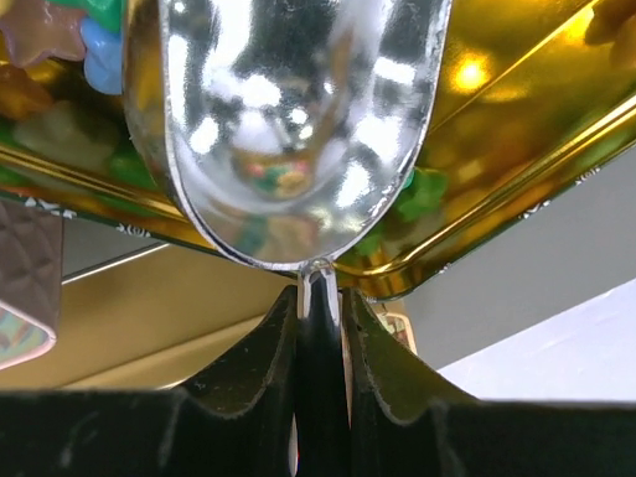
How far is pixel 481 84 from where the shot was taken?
0.534ft

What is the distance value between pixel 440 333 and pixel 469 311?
0.113 ft

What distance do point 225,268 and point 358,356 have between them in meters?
0.091

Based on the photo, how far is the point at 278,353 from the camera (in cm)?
9.2

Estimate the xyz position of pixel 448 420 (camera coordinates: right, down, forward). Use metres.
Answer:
(0.009, 0.013, 0.033)

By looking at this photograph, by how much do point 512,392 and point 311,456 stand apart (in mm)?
384

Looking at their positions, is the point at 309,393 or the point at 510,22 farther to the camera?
the point at 510,22

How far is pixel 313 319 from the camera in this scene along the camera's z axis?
4.47 inches

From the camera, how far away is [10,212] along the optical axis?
12.5 centimetres

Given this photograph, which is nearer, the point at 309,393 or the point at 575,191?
the point at 309,393

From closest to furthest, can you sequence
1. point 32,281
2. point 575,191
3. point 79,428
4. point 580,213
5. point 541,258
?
point 79,428 → point 32,281 → point 575,191 → point 580,213 → point 541,258

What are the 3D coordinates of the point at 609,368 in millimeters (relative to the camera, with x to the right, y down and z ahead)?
(244, 109, 396)

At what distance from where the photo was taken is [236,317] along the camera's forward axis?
164mm

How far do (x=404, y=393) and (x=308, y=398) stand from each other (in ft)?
0.116

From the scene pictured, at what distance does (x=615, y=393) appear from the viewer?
1.269 feet

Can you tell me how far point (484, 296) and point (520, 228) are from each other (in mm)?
83

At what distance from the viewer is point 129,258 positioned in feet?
0.589

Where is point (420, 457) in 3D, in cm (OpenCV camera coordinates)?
(0.9, 1.9, 4.2)

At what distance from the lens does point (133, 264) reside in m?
0.176

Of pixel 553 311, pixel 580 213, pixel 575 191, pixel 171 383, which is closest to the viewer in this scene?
pixel 171 383

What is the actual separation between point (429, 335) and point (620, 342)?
173 mm

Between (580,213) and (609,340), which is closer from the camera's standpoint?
(580,213)

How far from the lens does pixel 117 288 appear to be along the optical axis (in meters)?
0.171
